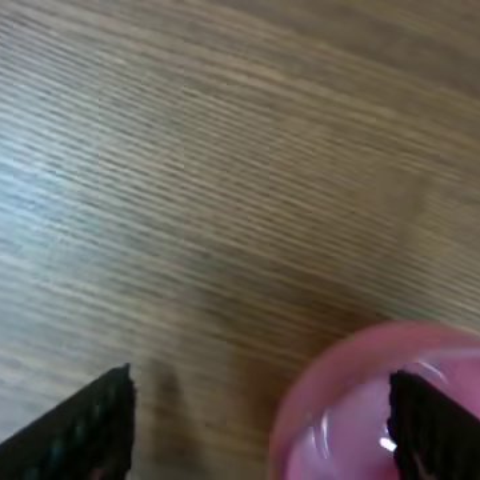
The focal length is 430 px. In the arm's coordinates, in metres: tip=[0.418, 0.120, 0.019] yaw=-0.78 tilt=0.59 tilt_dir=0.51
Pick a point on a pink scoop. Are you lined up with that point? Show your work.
Pink scoop: at (332, 444)
Where the gripper would land: (246, 367)
Gap right in the image ≈ 0.025 m
Gap up in the image ≈ -0.022 m
Image right, in the arm's axes = (cos(yaw), sin(yaw)) = (cos(-0.78), sin(-0.78)) = (0.711, -0.703)
Image up, in the arm's axes = (-sin(yaw), cos(yaw)) = (0.703, 0.711)
Move = gap right × image right + gap up × image up = 0.025 × (0.711, -0.703) + (-0.022) × (0.703, 0.711) = (0.002, -0.033) m
Goal = tip + move = (0.418, 0.120) + (0.002, -0.033) = (0.420, 0.087) m
Distance to move = √(0.002² + (-0.033)²) = 0.033 m
Lined up (within 0.02 m)? 0.033 ≥ 0.02, so no
